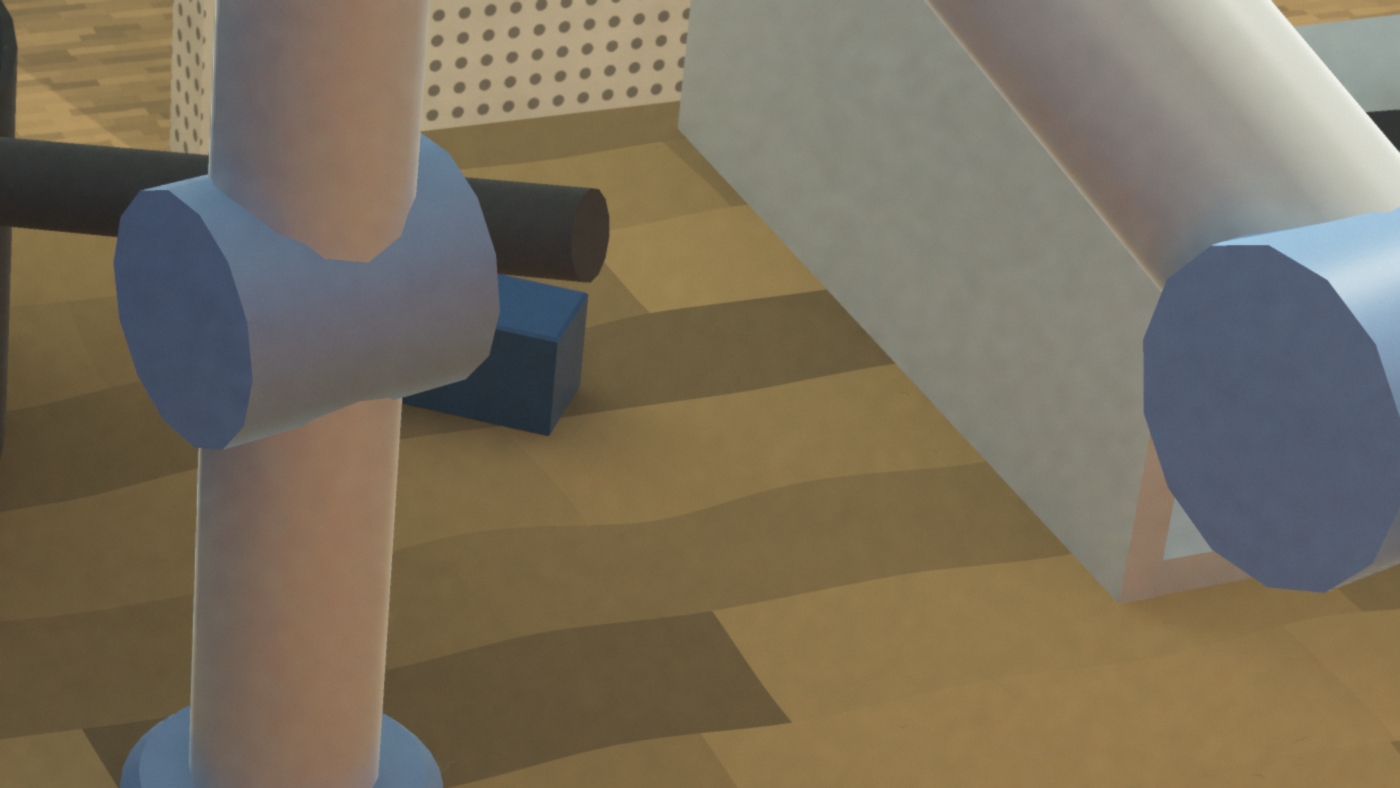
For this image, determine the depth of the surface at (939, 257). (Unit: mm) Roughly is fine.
About 1047 mm.
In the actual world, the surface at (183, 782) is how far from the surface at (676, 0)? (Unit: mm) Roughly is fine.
About 1739 mm.
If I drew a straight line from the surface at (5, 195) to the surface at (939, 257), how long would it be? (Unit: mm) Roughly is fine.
About 282 mm.
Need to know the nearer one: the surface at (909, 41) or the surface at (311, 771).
The surface at (311, 771).
